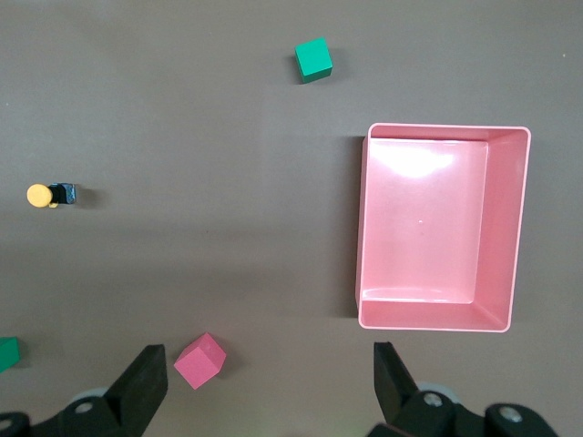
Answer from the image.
Work out how far point column 434, row 25 is from the camera's viewpoint. Use millimetres. Just the number.
592
Point column 294, row 354 and point column 363, row 116: distance (millimetres)? Just the number.
462
Looking at this photo, what's the depth of point column 363, row 116 (millimetres)? Just the number.
617
Distance of point column 379, row 247 from the lens (millimetres)? Just the number.
646
Does point column 294, row 354 sit beyond the 1000 mm mark from the camera? Yes or no?
no
For this image, determine the depth of point column 173, row 344. Use millimetres. Just the number.
683
